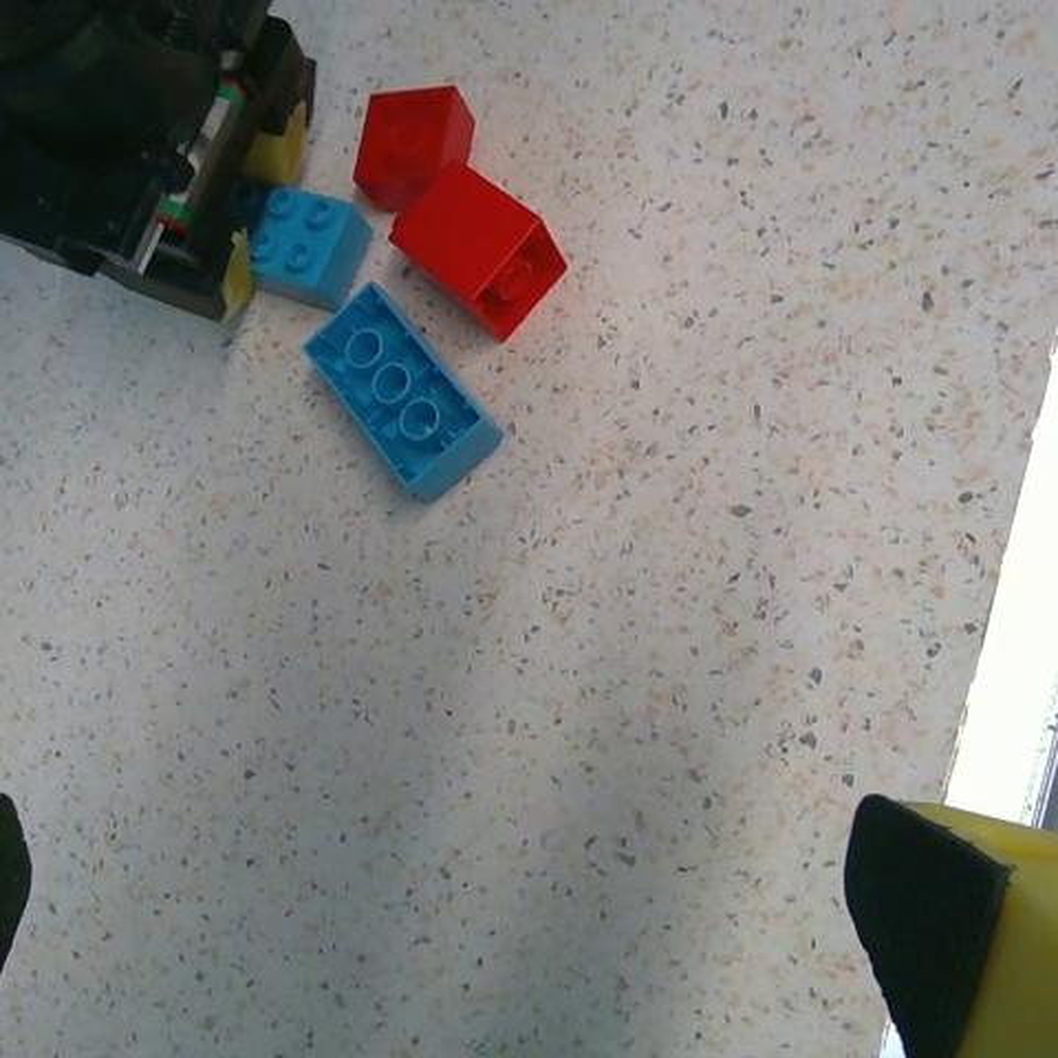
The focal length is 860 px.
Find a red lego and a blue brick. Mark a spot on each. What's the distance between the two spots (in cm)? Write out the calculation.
Red lego: pixel (483, 247), depth ≈ 24.8 cm
Blue brick: pixel (411, 406), depth ≈ 25.9 cm
Difference in the image plane ≈ 4.9 cm
Depth difference = 25.9 − 24.8 = 1.1 cm
Distance = √(difference in the image plane² + depth difference²) = √(4.9² + 1.1²) = 5.0 cm
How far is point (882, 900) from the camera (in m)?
0.086
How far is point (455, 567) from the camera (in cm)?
26.8
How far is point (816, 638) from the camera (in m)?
0.224
